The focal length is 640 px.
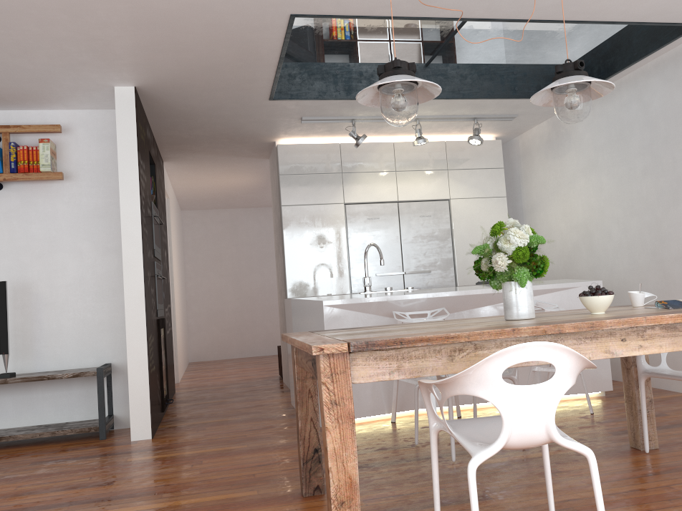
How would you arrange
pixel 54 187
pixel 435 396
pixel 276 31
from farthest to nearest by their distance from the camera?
pixel 54 187
pixel 276 31
pixel 435 396

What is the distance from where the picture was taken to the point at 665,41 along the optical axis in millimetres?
4436

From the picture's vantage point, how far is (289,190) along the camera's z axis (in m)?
6.29

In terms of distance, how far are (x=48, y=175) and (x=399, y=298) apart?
2.79 meters

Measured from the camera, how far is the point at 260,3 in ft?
11.3

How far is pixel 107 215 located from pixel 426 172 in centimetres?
319

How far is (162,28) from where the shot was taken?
145 inches

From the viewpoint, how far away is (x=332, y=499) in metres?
2.12

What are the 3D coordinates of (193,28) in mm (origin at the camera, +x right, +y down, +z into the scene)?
(-856, -1323, 3702)

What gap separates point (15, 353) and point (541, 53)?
190 inches

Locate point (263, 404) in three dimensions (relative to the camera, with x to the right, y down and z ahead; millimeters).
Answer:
(-678, 1303, 5559)

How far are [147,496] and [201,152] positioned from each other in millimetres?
4306

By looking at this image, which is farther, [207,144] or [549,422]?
[207,144]

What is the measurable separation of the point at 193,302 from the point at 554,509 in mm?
8770

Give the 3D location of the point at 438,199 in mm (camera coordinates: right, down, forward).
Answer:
(1016, -584, 6584)

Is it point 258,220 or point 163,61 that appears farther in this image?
point 258,220

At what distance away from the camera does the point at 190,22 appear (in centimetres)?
362

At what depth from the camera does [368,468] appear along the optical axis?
3267 millimetres

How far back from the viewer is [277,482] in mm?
3146

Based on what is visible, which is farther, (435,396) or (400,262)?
(400,262)

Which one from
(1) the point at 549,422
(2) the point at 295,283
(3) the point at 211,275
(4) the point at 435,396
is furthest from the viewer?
(3) the point at 211,275

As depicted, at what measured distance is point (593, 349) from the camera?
2357 millimetres

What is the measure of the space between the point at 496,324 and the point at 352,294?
7.81 feet
